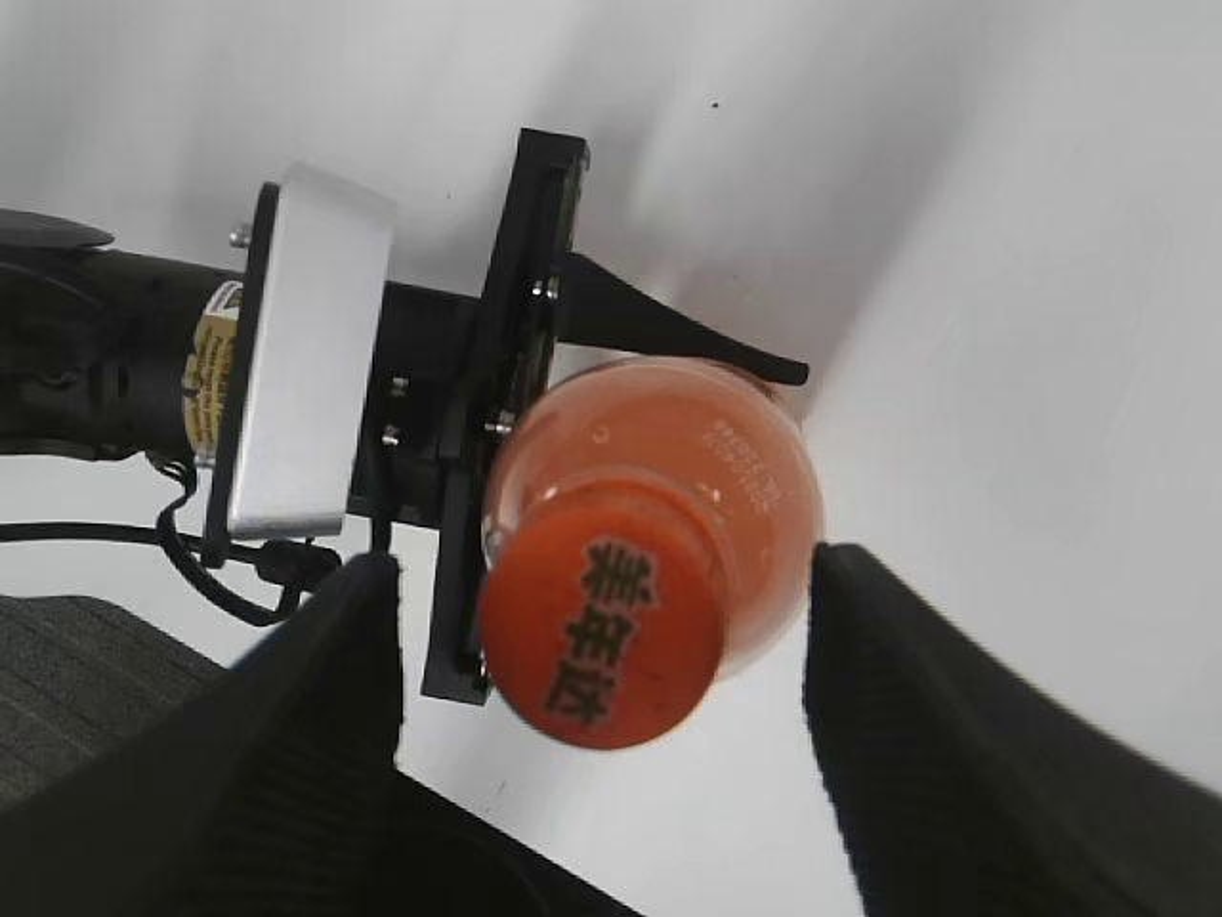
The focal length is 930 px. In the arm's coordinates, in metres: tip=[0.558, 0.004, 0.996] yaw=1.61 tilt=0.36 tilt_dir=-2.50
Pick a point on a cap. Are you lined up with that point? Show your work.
Cap: at (604, 637)
Where the gripper would land: (606, 619)
Offset right in the image ≈ 0.002 m
Offset up in the image ≈ 0.002 m
Image right, in the arm's axes = (cos(yaw), sin(yaw)) = (cos(1.61), sin(1.61)) = (-0.039, 0.999)
Image up, in the arm's axes = (-sin(yaw), cos(yaw)) = (-0.999, -0.039)
Move = offset right · image right + offset up · image up = 0.002 · (-0.039, 0.999) + 0.002 · (-0.999, -0.039) = (-0.002, 0.002) m
Goal = tip + move = (0.558, 0.004) + (-0.002, 0.002) = (0.556, 0.006) m
Length of the move = √((-0.002)² + 0.002²) = 0.003 m
Lined up (within 0.02 m)? 0.003 < 0.02, so yes
